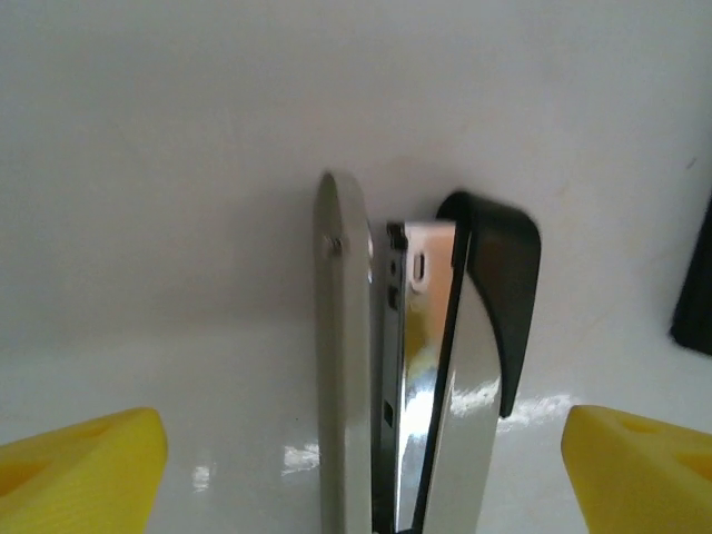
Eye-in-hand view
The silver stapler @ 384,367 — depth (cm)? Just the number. 13.4
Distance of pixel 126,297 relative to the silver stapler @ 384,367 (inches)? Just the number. 3.1
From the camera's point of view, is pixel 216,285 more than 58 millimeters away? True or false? true
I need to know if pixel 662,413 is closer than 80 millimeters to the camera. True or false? false
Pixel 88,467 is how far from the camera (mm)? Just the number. 70
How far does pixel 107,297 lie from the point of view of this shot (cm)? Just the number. 12.8
